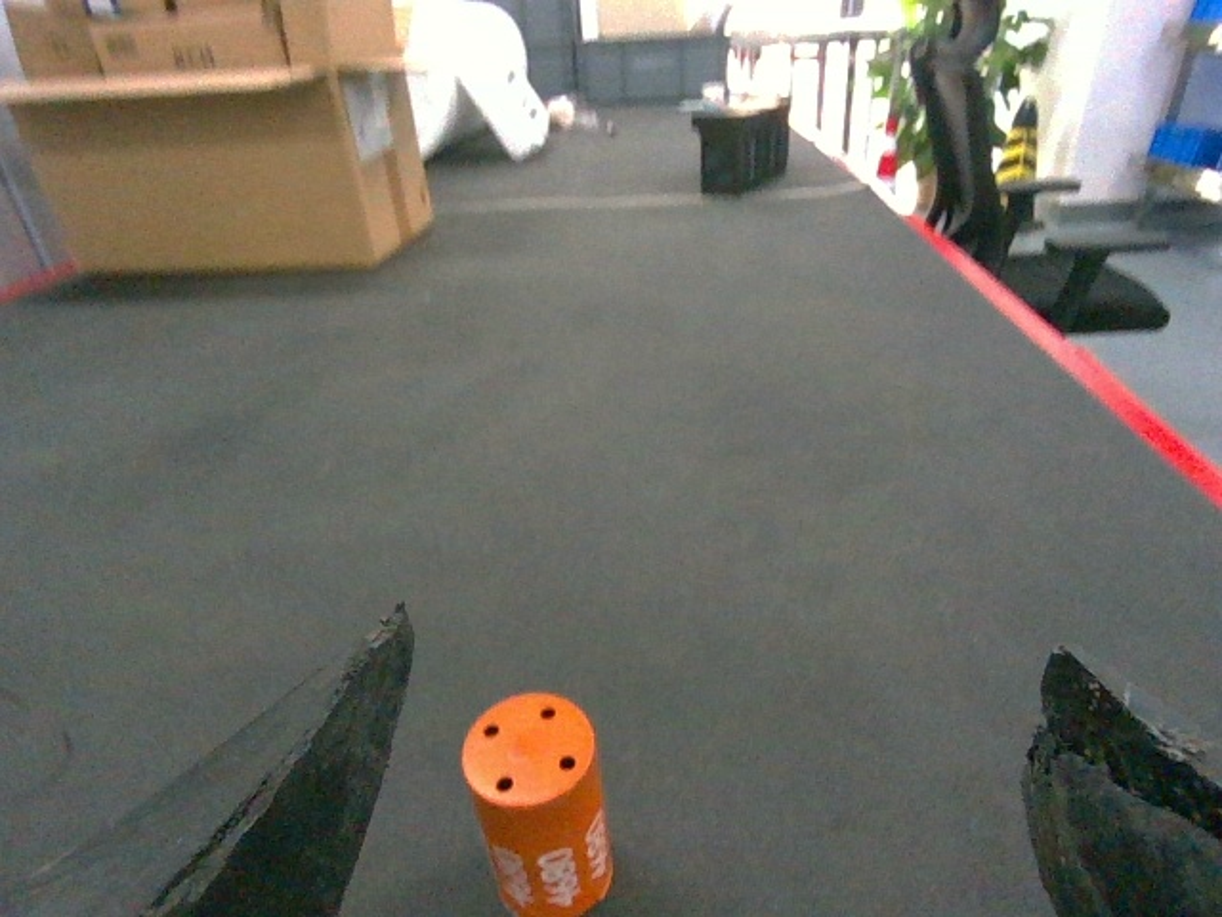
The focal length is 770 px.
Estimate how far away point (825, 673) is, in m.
0.385
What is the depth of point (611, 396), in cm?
68.2
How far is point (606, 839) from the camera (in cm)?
28.1
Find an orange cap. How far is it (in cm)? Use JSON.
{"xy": [531, 749], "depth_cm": 25.6}
